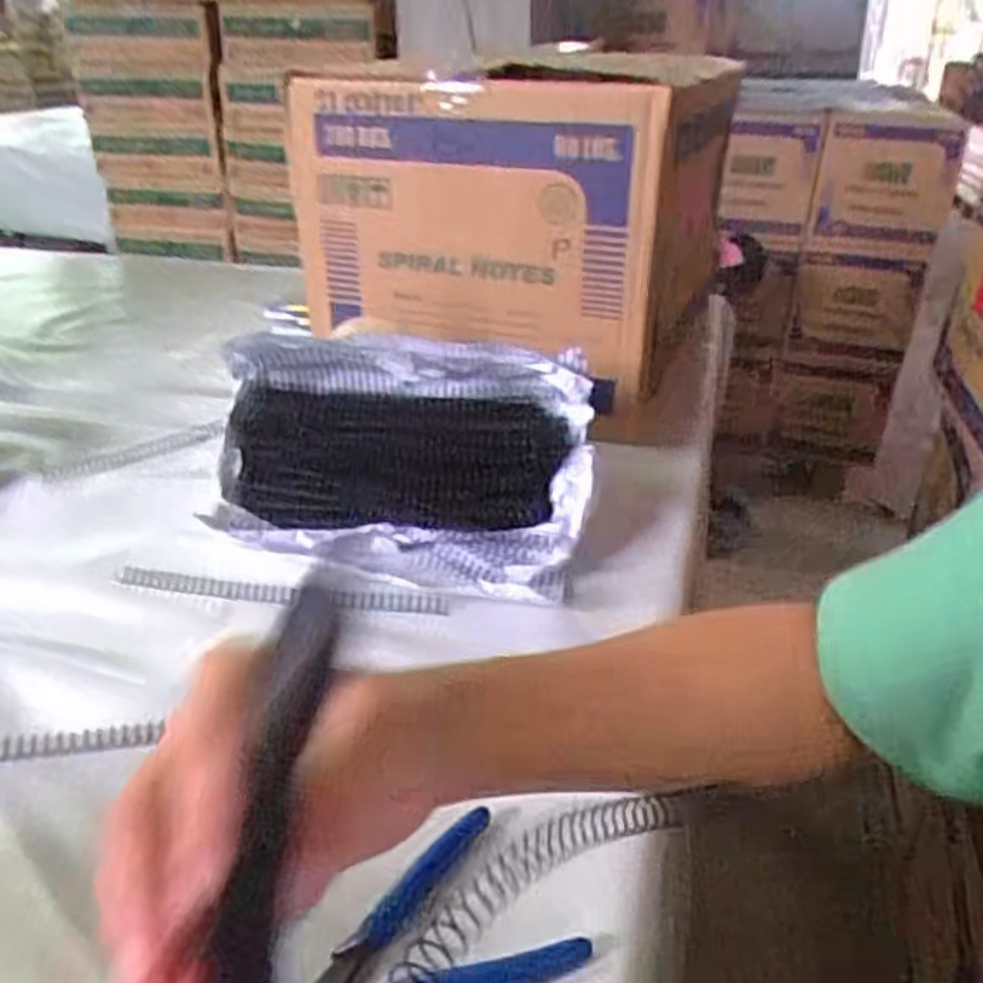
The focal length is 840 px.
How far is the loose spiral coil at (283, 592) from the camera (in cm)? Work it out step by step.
Edge pixels: (117, 578), (449, 607)
Physical size ≈ 22.5 cm
Size in the image = sqrt((449 - 117)^2 + (607 - 578)^2) = 333 px
Distance = focal length * physical size / size in the image = 840 * 22.5 / 333 = 56.8 cm
